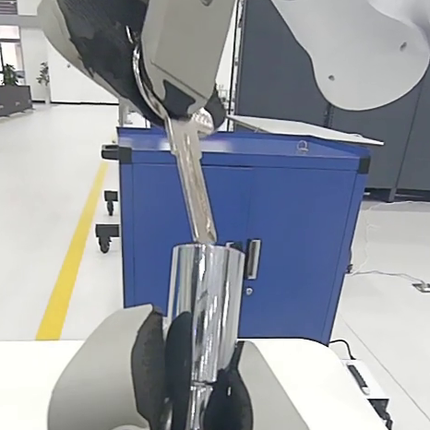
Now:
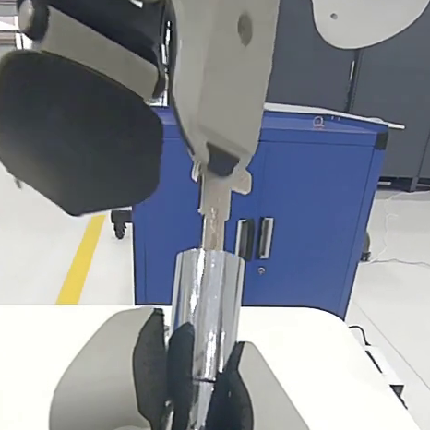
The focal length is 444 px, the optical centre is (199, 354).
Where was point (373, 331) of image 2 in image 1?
[357, 344]
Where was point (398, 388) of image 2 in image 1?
[382, 403]
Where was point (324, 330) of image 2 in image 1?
[308, 357]
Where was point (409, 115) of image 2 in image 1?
[386, 132]
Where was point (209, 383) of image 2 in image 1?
moved
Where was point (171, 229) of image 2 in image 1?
[159, 252]
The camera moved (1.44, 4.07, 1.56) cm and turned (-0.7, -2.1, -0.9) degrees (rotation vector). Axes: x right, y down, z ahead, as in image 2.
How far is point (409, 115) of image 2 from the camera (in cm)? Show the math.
In image 1: (386, 132)
Lens distortion: too large to triangulate
Depth by eye ≈ 377.1 cm
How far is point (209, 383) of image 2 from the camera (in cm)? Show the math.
In image 1: it moved, so can't triangulate
Depth by eye ≈ 11.3 cm
